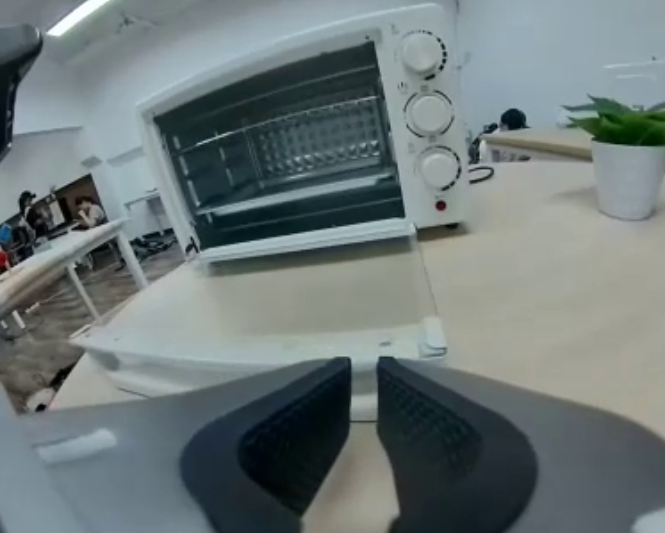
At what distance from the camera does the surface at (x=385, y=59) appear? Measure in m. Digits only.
0.229
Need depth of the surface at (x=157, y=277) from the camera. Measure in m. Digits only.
2.686
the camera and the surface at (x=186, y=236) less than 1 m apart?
yes
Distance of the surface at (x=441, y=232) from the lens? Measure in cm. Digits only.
32.5
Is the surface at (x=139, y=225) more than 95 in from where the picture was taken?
yes
